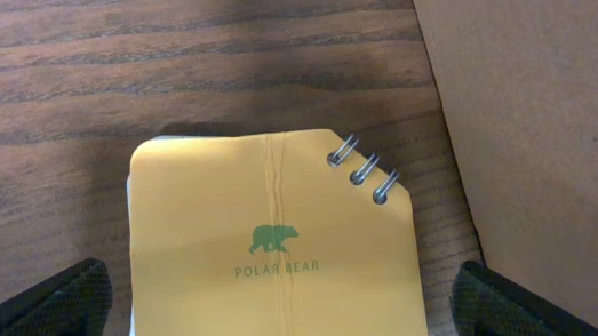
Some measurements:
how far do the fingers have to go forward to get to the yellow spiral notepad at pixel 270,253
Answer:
I'd say 10 mm.
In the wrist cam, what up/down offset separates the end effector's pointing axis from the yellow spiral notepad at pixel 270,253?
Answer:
A correction of 1 mm up.
